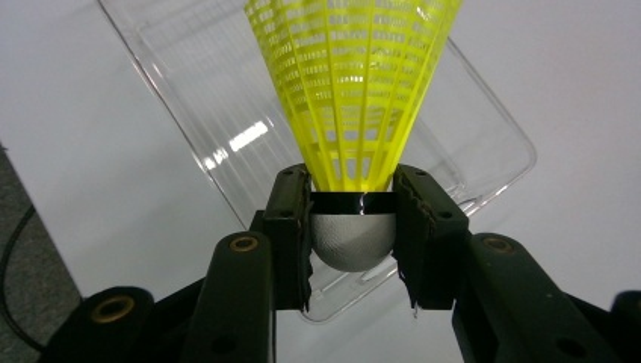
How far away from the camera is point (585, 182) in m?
0.27

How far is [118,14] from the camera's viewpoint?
260 mm

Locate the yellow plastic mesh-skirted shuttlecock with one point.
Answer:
(356,97)

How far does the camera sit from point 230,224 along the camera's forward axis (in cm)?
23.6

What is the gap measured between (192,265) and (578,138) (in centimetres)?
32.2

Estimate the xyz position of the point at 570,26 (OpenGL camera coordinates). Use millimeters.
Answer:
(225, 140, -293)

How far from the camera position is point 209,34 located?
26.3 cm

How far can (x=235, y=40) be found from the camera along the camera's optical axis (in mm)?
264

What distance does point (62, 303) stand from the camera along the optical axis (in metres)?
0.78

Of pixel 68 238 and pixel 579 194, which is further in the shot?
pixel 579 194

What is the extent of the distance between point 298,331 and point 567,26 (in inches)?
13.65

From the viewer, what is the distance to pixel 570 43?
0.950ft

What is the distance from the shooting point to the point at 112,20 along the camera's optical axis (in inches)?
10.19

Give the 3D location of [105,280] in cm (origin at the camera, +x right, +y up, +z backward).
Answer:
(-14.8, -6.8, -22.3)

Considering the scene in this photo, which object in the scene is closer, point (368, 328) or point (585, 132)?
point (368, 328)

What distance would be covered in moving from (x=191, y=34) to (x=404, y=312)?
0.27m

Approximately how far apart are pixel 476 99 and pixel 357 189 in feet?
0.78
